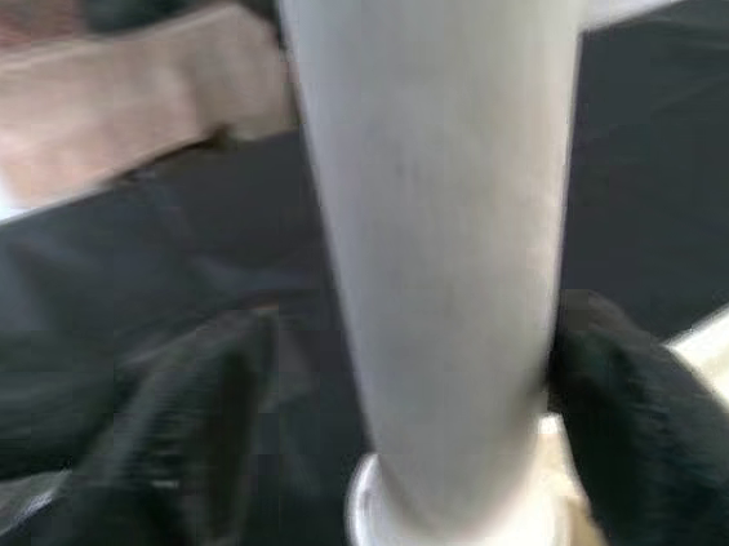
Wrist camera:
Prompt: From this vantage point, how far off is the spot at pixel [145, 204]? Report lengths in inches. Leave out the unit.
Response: 13.4

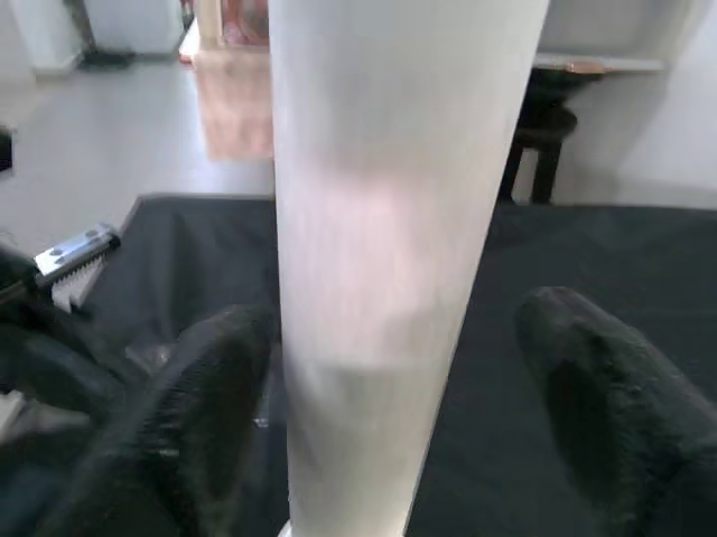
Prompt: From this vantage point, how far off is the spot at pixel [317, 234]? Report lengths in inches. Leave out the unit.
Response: 2.5

